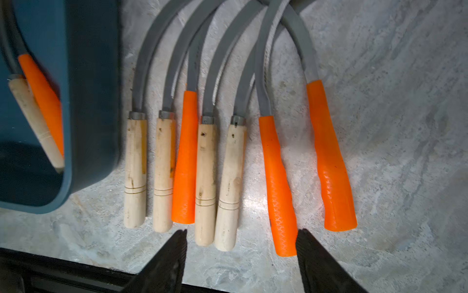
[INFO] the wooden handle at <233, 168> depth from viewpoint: 0.17 meters.
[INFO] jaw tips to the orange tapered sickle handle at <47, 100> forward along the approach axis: 0.15 meters.
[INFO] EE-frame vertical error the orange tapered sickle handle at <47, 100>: Up by 0.04 meters.
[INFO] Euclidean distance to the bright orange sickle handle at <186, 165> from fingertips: 0.11 meters.
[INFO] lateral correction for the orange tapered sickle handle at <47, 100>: Left.
